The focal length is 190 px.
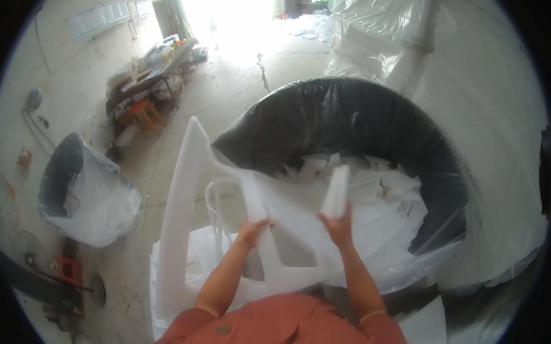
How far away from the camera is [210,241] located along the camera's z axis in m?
1.003

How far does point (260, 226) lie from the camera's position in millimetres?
564

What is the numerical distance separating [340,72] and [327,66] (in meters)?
0.221

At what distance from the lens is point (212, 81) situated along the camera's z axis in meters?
2.990

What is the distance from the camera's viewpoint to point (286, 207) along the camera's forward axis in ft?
2.246

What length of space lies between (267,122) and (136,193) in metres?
1.791

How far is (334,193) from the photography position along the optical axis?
49.7 centimetres

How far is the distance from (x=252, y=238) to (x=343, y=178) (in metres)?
0.317

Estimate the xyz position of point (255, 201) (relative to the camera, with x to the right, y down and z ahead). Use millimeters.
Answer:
(-69, 102, 633)

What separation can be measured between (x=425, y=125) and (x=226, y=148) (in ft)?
3.169

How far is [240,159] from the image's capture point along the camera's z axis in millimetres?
851

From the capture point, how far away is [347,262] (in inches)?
16.23

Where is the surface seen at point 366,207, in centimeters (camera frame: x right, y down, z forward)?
(43.0, 16.8, 79.4)

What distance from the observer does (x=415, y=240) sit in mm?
726

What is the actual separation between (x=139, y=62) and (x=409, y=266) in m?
4.313

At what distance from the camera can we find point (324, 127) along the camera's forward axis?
1016 millimetres

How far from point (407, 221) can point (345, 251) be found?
1.919 feet

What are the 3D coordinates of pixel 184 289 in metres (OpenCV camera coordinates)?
(-0.209, 0.275, 0.331)
